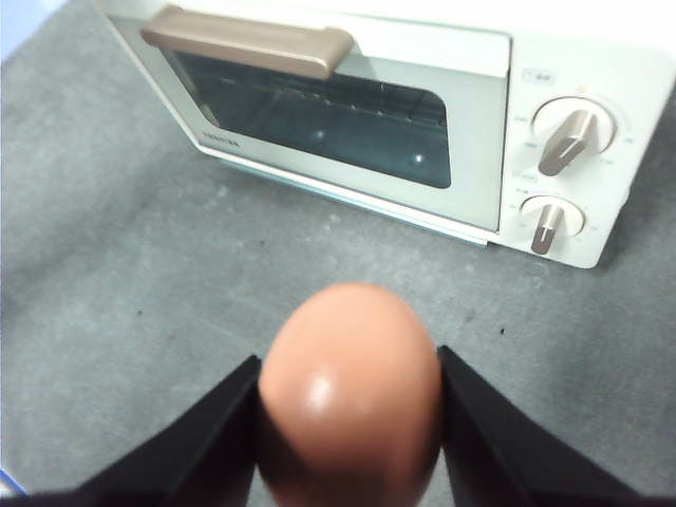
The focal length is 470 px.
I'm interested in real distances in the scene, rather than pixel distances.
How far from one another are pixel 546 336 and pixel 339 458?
288 mm

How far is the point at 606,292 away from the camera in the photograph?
33.9cm

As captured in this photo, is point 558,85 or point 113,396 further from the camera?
point 113,396

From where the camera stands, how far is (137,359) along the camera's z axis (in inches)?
15.65

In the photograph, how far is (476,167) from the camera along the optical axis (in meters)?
0.291

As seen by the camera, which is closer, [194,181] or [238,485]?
[238,485]

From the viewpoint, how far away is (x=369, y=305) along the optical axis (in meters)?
0.099

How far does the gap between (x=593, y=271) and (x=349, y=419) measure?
0.320 m

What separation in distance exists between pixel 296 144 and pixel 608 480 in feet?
1.151

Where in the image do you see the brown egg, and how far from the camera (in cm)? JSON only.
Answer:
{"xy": [350, 391], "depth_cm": 8.6}

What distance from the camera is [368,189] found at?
383 millimetres

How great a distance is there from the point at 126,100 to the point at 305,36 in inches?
16.60

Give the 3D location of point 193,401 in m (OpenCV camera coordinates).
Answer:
(-0.117, 0.115, 0.368)

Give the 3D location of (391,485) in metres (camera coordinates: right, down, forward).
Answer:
(0.008, 0.042, 0.085)

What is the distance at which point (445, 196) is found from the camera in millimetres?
337

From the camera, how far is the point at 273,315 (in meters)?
0.390

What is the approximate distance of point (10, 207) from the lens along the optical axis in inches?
20.86

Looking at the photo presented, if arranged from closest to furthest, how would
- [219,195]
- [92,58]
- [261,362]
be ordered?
[261,362], [219,195], [92,58]
